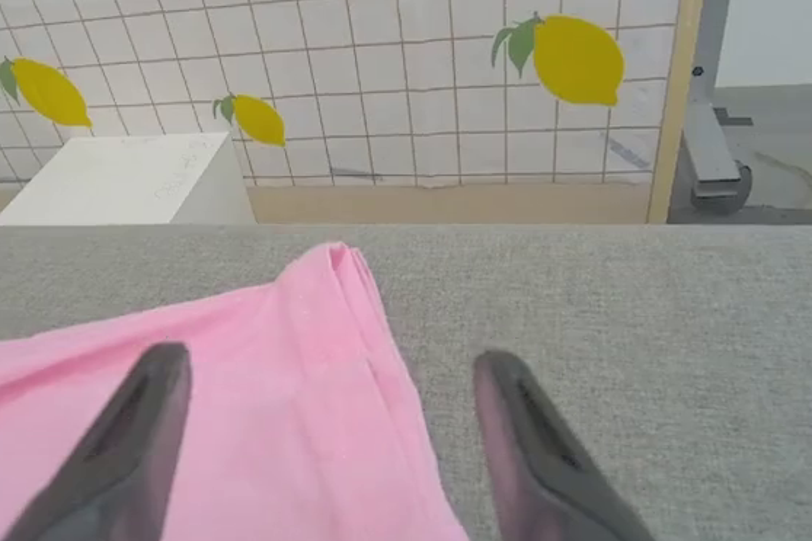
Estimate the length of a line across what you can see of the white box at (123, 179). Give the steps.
Physical size ~ 24.3 cm
Endpoints: (32, 180), (243, 178)
Size in the image = sqrt((243 - 32)**2 + (180 - 178)**2) = 211 px
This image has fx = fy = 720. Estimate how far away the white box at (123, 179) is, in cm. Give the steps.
Depth = focal length * physical size / size in the image = 720 * 24.3 / 211 = 82.9 cm
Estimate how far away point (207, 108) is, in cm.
81.1
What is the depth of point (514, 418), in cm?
9.7
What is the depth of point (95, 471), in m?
0.08
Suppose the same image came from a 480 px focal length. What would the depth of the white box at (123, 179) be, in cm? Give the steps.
Depth = focal length * physical size / size in the image = 480 * 24.3 / 211 = 55.3 cm
